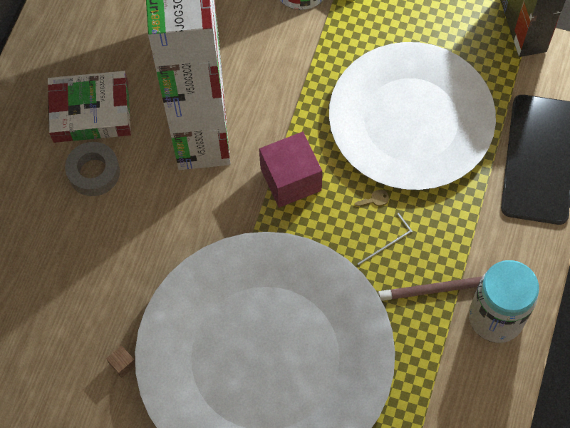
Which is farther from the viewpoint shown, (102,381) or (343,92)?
(343,92)

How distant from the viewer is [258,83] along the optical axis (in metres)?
1.378

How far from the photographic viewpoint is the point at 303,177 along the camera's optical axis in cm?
126.8

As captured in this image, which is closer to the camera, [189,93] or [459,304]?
[189,93]

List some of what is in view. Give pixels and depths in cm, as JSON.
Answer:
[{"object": "pen", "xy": [429, 288], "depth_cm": 126.1}, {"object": "jar", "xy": [504, 301], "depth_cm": 116.2}]

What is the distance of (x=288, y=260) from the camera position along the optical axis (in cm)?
127.3

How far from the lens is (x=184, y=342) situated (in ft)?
4.083

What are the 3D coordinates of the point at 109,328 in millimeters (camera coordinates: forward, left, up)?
(1262, 188, -122)

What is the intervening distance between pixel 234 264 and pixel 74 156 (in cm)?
22.2

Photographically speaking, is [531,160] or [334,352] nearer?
[334,352]

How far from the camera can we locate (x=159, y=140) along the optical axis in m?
1.350

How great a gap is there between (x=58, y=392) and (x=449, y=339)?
415 mm

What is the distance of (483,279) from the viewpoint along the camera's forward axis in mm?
1176

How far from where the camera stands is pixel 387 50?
53.97 inches

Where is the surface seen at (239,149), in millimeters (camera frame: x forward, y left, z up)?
(1344, 52, 73)

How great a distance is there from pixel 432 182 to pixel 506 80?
0.551 ft

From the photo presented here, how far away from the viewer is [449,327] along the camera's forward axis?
4.125 feet

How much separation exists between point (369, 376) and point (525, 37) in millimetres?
431
